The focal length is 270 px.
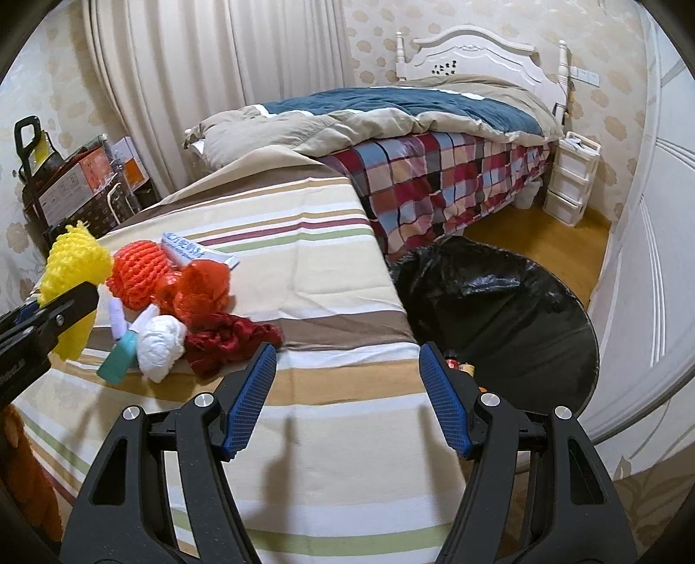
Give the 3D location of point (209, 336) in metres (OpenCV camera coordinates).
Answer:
(-0.087, 0.035, 0.150)

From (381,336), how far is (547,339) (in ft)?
0.827

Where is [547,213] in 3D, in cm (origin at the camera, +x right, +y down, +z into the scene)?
(131.6, -44.0, 137.7)

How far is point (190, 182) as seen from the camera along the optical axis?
1.646 m

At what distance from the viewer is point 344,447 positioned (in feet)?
0.380

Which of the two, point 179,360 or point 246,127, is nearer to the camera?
point 179,360

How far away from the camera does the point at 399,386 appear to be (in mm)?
137

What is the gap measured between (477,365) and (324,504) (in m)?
0.298

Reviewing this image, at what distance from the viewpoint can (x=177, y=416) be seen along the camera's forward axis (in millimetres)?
60

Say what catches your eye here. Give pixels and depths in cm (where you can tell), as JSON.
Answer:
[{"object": "orange foam net", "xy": [139, 273]}, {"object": "black-lined trash bin", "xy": [500, 304], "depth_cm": 32.5}, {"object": "bed", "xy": [414, 135], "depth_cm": 59.0}, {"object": "striped table", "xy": [304, 269], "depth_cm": 21.6}, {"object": "dark red rag", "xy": [230, 339], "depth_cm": 15.2}, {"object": "white panelled door", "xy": [652, 260]}]

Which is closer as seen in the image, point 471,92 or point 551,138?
point 551,138

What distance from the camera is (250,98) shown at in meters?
1.528

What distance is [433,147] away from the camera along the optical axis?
0.619m

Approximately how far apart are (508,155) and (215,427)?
121.5 centimetres

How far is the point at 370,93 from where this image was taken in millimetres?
1239

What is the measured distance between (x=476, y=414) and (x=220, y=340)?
144mm

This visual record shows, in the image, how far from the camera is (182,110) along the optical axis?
131.2cm

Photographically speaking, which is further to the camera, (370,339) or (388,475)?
(370,339)
